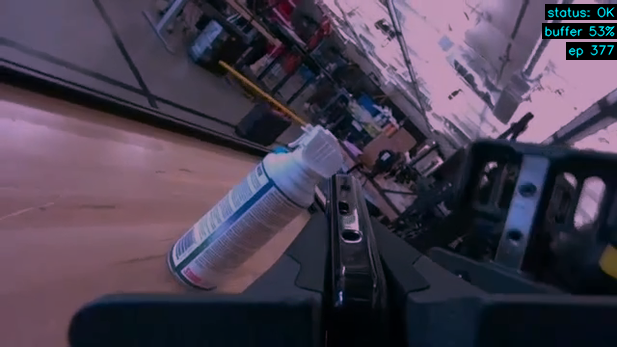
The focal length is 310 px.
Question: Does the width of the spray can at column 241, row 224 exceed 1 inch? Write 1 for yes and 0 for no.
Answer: 1

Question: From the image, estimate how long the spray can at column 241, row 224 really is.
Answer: 8.7 inches

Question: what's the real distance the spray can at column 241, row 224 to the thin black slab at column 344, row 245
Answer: 9.2 inches

